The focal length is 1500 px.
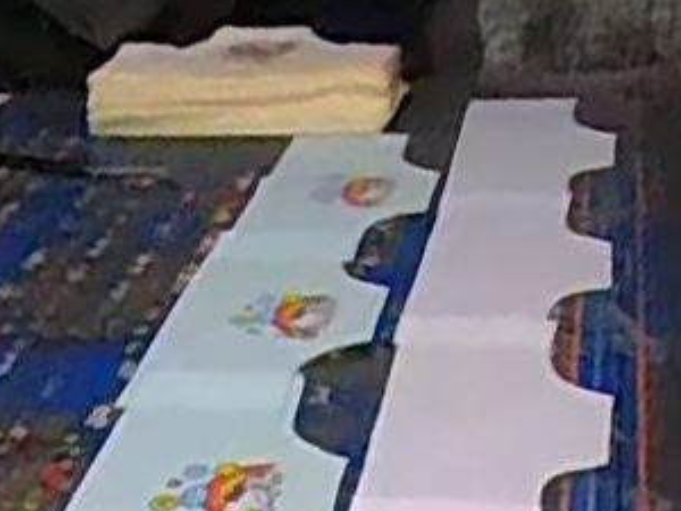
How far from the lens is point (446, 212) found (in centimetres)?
141.9

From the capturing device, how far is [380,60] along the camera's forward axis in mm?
1547

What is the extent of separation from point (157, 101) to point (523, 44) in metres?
0.873

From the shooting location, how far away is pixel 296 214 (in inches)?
51.39

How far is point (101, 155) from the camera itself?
1542mm

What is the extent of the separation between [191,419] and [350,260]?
0.271 metres

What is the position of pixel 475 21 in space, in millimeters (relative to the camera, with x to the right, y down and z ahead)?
(200, -348, 2275)

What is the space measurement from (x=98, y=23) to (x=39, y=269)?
5.371 feet

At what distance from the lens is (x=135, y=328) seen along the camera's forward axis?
116.6cm

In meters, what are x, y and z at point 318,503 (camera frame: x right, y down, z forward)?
(-0.013, 0.150, 0.906)

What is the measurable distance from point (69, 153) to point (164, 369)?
0.525 m

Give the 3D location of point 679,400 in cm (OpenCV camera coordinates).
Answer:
(23.1, 9.9, 104.3)

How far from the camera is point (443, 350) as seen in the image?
3.634 ft

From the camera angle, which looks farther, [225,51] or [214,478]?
[225,51]

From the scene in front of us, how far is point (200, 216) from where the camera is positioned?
1.351 m

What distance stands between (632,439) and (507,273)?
0.358 meters

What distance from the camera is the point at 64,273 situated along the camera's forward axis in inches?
49.87

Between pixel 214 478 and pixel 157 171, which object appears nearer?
pixel 214 478

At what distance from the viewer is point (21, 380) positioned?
1.083 metres

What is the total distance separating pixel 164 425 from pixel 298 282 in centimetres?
22.5

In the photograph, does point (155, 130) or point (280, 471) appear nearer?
point (280, 471)
